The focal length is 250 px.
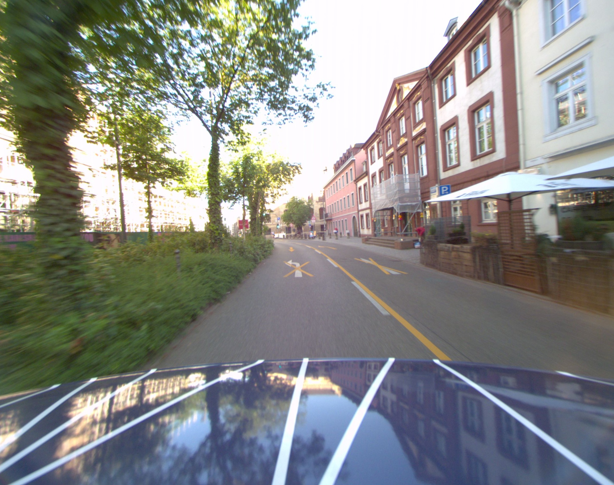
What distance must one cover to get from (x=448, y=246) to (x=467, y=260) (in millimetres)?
2613

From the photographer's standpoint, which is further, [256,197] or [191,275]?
[256,197]

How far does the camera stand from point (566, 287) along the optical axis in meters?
4.79

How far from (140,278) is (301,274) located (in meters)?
5.26

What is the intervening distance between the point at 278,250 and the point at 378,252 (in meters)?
8.74

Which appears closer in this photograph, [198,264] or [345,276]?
[198,264]

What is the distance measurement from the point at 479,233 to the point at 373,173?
1673cm

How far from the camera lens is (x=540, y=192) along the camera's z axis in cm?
637

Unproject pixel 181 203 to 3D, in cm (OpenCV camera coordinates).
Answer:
(-2422, -759, 4832)

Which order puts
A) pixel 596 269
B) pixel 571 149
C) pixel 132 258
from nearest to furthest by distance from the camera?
pixel 596 269 < pixel 132 258 < pixel 571 149

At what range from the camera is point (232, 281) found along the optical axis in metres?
7.00

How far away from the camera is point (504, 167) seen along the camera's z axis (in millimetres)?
10958

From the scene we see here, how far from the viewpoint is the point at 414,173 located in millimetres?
18391

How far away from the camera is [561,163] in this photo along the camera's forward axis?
8.70m

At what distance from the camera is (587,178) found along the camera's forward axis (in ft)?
14.4

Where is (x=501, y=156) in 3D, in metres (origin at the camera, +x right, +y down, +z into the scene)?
(8.58, -3.82, 11.06)

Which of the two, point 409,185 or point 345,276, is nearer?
point 345,276

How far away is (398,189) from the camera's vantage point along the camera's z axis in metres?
17.1

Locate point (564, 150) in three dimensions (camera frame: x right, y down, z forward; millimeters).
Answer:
(8779, -3132, 8540)

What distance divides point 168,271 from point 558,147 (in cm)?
1306

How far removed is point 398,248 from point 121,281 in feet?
47.1

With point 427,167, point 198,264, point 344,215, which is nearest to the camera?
point 198,264

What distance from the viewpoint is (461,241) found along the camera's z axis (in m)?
10.1
